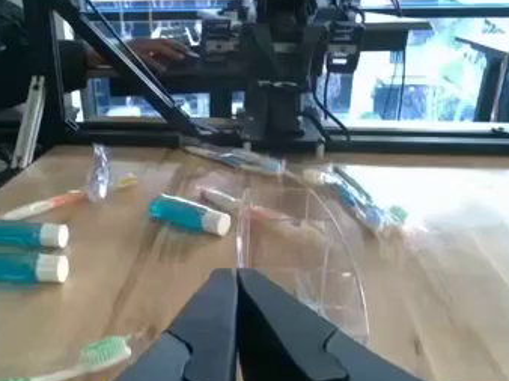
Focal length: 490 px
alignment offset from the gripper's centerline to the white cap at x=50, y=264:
left by 134 mm / down by 140 mm
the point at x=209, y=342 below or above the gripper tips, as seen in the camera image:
below
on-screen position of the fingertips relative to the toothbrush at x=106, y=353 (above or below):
above
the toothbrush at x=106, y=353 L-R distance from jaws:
left by 69 mm
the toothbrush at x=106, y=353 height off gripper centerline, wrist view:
down by 149 mm
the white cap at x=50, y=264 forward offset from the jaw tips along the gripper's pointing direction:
273 mm
